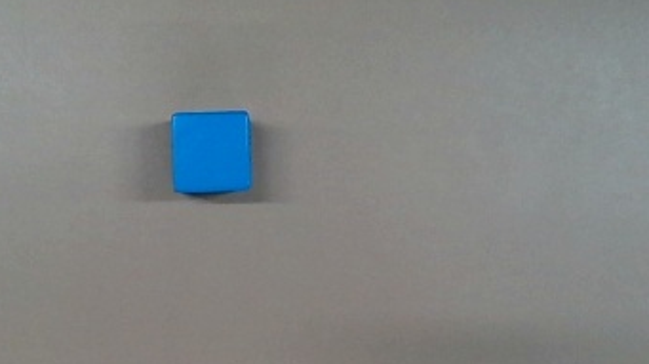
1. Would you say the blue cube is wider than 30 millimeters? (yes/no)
yes
